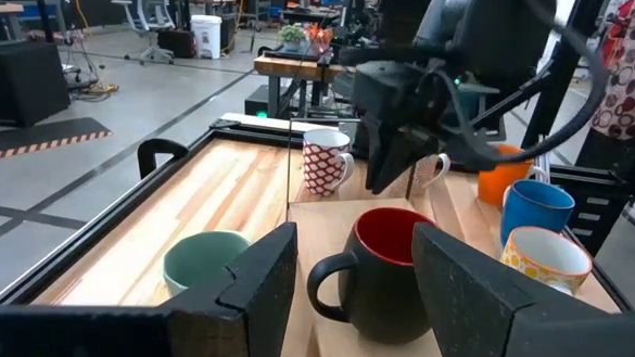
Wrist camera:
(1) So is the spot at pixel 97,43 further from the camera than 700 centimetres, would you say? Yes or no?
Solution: No
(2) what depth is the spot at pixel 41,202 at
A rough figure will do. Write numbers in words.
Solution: Two hundred nine centimetres
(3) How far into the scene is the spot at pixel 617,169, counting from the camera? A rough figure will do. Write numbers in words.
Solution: Seventy-eight centimetres
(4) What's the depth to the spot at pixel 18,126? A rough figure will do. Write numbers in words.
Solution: Two hundred ninety-eight centimetres
